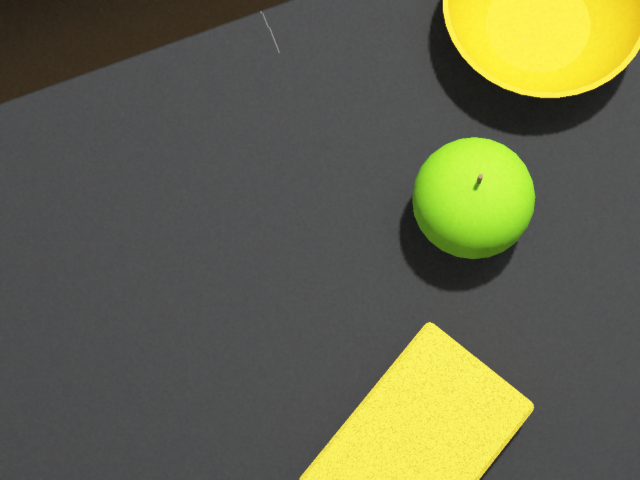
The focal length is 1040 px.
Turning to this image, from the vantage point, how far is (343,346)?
1.880 feet

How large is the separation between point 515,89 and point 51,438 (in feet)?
1.044

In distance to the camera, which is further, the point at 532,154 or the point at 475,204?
the point at 532,154

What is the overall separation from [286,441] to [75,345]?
0.427 feet

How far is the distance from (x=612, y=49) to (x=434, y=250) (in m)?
0.154

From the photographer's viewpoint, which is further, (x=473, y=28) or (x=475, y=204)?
(x=473, y=28)

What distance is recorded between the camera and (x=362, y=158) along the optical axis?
1.965ft

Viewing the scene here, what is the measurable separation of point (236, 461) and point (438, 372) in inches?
4.72

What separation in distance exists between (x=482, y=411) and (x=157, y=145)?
24.0cm

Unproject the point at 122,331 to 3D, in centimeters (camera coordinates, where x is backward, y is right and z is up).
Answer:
(-58.1, -11.1, -5.1)

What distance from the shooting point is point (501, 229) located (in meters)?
0.533

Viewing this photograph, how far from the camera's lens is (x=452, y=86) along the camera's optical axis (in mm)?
607

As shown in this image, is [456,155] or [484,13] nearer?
[456,155]

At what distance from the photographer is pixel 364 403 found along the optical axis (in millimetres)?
539

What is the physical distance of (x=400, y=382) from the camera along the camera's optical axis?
541 millimetres

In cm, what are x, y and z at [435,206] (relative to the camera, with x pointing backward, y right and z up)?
(-53.7, 6.0, 1.7)

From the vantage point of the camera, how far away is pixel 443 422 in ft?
1.754

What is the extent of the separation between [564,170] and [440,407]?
6.21 inches

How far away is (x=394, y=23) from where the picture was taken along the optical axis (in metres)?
0.618

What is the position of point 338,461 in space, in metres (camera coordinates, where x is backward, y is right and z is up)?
(-0.533, 0.009, -0.114)

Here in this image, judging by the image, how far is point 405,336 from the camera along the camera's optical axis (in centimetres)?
57.3
